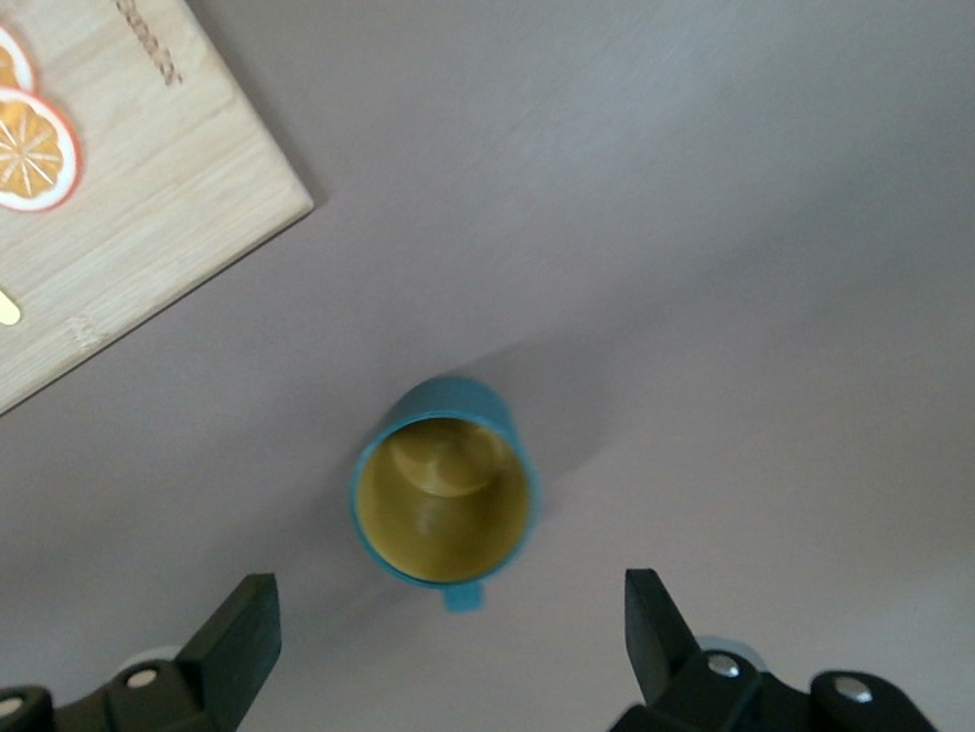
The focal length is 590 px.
how far forward must the claw go to be level with the cutting board at 137,258
A rough figure will do. Write numbers in words. Sixteen centimetres.
Does the end effector need a leftward or rightward shift to align with the orange slice at 32,150? Left.
Left/right offset of the cutting board at 137,258 with respect to the end effector? A rough figure will do. Write numbers in words. Left eighteen centimetres.
How much more must the gripper move forward for its fingers to be level with the cup at 444,500? A rough figure will do. Write numbers in words. Seventeen centimetres.
How far must the jaws travel forward to reach the level of the orange slice at 32,150? A rough figure will do. Write numbers in words. Sixteen centimetres.
If the gripper were to line up with the cup at 444,500, would it shift left or right? Left.
In the wrist cam view, is the orange slice at 32,150 up or down from where the gripper points, and by how much? A rough figure will do. Write numbers in words. Up fifteen centimetres.
